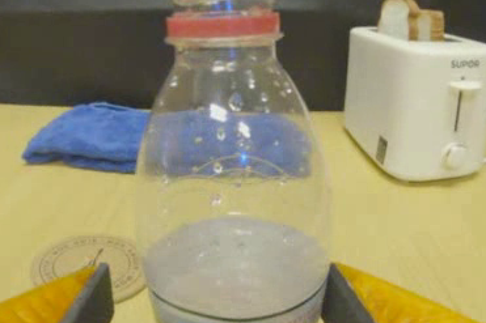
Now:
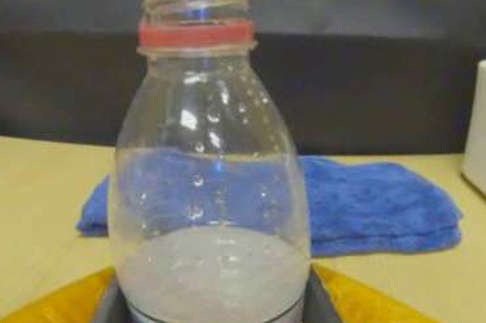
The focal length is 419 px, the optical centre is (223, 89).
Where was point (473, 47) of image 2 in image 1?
[349, 18]
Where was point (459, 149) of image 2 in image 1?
[341, 106]
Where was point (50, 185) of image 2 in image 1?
[6, 133]
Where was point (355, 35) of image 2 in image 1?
hidden
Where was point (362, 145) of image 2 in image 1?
hidden
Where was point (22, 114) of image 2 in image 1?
out of view
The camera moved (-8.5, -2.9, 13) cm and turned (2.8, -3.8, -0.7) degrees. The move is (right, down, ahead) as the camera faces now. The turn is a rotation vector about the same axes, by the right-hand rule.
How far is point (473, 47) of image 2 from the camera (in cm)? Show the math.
Same point in image 1: (349, 18)
Lens distortion: too large to triangulate
Estimated depth ≈ 45.5 cm
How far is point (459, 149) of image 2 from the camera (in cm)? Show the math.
Same point in image 1: (341, 106)
Lens distortion: too large to triangulate
Estimated depth ≈ 51.0 cm
